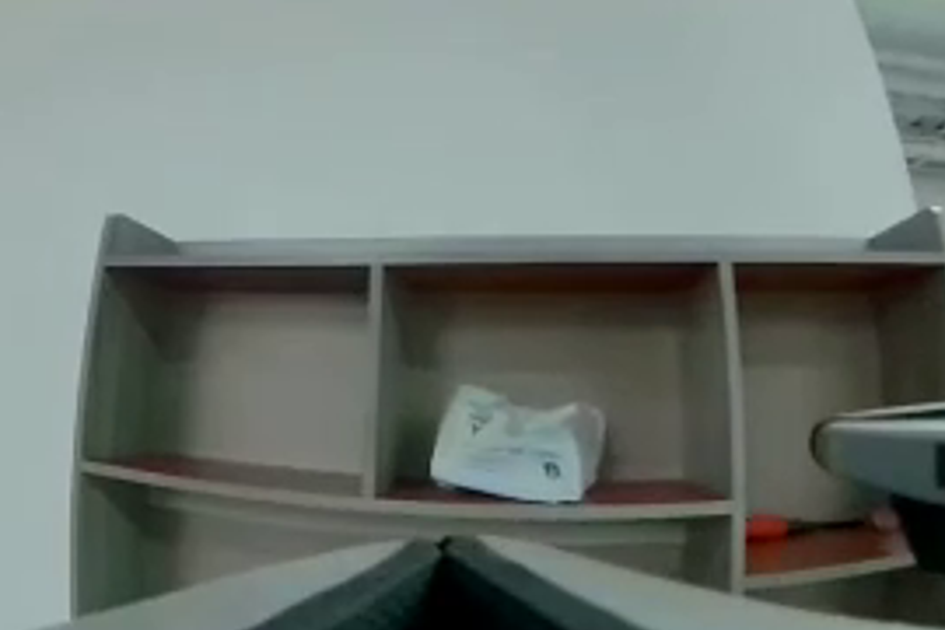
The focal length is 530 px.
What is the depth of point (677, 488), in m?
0.458
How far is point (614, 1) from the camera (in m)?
0.647
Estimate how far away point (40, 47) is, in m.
0.769
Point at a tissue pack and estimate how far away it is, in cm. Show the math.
Pixel: (516, 442)
Endpoints: (510, 500), (525, 406)
Apparent span = √((525 - 510)² + (500 - 406)²) = 95 px
Physical span ≈ 8.4 cm
Depth = focal length · physical span / apparent span = 530 · 8.4 / 95 = 46.9 cm
